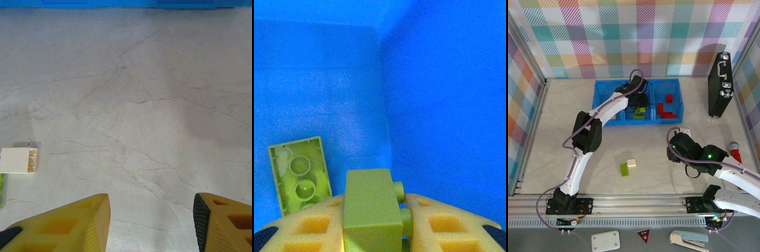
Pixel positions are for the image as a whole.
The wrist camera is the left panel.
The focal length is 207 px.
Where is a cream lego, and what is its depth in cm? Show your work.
Position in the image: (18, 160)
Opposite edges: (18, 147), (18, 173)
Size in pixels = 173 - 147 = 26 px
Real size ≈ 3.2 cm
Depth = focal length · real size / size in pixels = 207 · 3.2 / 26 = 25.5 cm
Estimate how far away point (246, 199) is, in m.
0.222
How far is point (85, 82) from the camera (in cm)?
27.3
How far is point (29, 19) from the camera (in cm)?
30.4
